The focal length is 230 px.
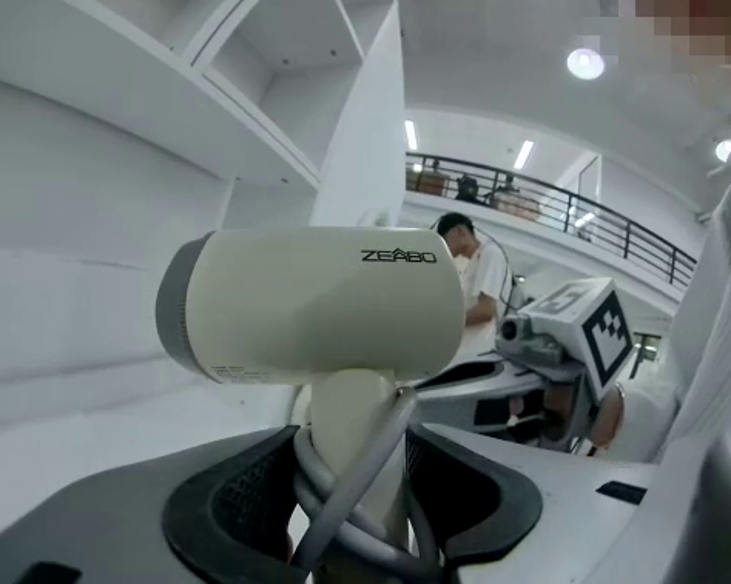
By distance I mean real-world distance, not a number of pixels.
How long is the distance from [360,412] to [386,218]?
60.27 inches

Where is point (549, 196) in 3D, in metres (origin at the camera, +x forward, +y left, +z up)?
(3.439, -3.209, 1.709)

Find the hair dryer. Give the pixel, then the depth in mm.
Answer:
(313, 307), 75 mm

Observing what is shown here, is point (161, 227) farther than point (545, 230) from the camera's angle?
No

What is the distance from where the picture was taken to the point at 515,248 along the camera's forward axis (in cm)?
348.5

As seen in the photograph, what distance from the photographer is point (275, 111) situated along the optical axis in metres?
0.448

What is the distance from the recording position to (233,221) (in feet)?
1.573

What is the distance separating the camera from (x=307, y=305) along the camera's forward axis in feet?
0.244

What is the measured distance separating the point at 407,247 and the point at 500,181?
15.485 ft

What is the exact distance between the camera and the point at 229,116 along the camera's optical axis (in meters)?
0.214

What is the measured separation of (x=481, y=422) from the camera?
13.6 cm

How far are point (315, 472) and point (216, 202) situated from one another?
1.899 ft

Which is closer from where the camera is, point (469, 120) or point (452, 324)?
point (452, 324)

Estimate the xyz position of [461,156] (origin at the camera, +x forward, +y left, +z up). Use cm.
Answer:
(397.0, -180.9, 254.2)

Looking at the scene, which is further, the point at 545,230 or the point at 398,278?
the point at 545,230

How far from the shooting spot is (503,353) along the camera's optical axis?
0.194 m

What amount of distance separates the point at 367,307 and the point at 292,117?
54.7 centimetres

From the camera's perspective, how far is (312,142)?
0.414 metres
